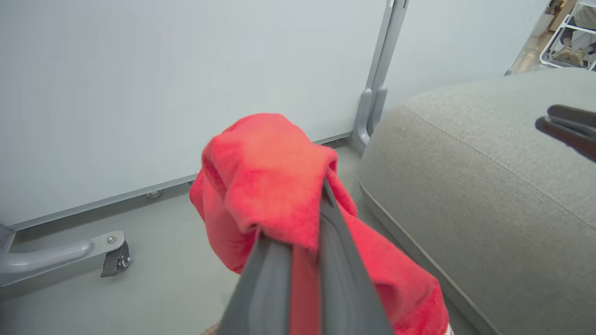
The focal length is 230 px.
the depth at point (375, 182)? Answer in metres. 0.507 m
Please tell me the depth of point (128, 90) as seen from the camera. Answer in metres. 0.410 m
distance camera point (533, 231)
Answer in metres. 0.283 m
